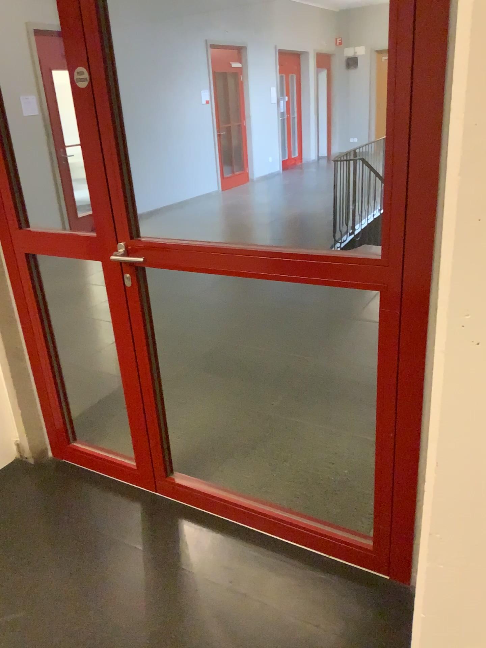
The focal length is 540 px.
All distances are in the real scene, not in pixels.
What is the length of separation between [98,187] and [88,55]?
1.31 ft

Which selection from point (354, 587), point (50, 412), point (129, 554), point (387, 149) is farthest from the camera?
point (50, 412)

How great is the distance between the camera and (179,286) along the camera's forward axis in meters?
4.81

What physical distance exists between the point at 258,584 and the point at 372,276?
3.62 ft

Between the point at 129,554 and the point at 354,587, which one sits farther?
the point at 129,554

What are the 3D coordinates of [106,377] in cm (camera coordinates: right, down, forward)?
(-78, 34, 308)

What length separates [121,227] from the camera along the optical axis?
1.86 meters

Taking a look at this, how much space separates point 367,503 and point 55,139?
2.12 meters

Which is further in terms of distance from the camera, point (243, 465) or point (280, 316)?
point (280, 316)

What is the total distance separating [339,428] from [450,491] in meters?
1.80

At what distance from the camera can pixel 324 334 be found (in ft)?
12.1

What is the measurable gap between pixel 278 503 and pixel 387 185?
1.35 meters

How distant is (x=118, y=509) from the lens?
7.18ft

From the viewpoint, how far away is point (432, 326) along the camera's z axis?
2.59 feet

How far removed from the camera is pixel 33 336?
228cm

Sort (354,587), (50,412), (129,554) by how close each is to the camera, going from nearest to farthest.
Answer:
(354,587)
(129,554)
(50,412)

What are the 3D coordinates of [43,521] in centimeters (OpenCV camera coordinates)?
(-79, 82, 215)

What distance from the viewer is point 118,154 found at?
180 centimetres

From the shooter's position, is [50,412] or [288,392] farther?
[288,392]

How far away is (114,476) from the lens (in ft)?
7.69

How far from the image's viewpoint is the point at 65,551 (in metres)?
1.99

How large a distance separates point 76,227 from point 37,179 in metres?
0.48

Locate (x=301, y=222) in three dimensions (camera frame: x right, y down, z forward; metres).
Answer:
(0.46, -0.73, 4.19)
